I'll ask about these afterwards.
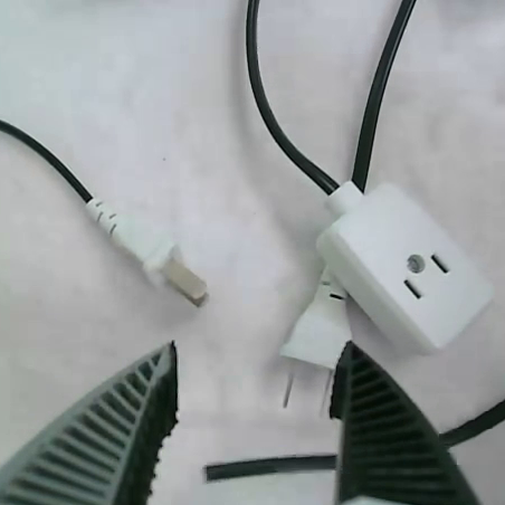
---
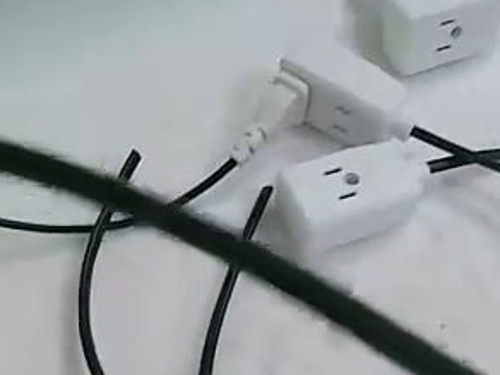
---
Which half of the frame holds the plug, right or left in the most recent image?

right

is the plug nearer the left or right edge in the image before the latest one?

left

